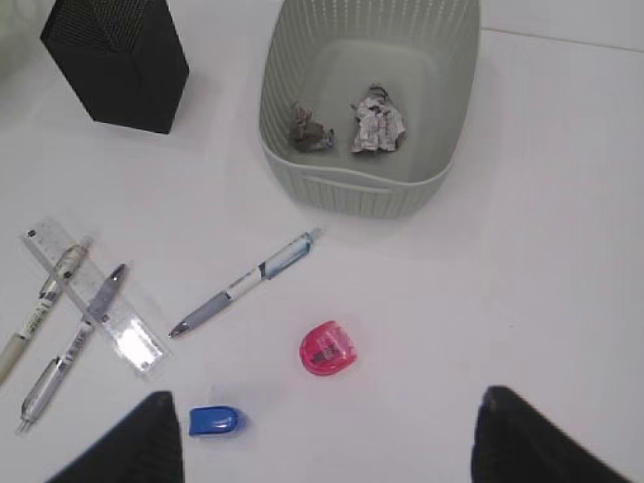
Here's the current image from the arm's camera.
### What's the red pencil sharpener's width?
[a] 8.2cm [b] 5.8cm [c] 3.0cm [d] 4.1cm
d

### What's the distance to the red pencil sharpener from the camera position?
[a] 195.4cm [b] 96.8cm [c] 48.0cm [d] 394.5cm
c

